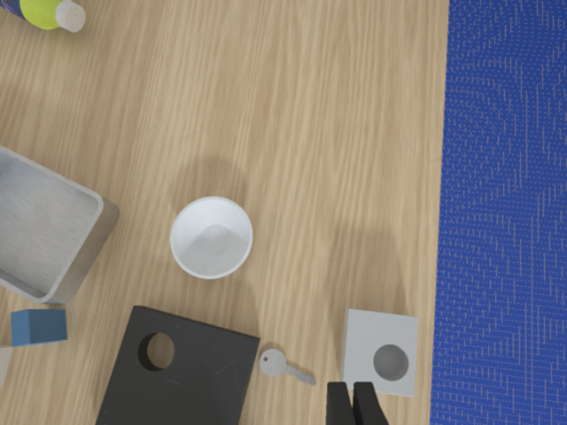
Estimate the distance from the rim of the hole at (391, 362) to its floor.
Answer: 2cm.
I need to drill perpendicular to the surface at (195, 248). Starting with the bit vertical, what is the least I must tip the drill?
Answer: 40°.
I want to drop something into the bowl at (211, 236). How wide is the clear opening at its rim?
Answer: 8cm.
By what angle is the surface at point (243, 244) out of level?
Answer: 42°.
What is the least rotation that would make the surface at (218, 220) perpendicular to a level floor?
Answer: 51°.
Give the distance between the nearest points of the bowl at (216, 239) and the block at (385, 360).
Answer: 11cm.
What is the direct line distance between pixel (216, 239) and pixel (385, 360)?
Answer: 20cm.
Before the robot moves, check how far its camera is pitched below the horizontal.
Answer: 76°.
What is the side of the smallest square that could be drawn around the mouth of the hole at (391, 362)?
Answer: 3cm.
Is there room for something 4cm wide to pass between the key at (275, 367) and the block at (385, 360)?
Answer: No.
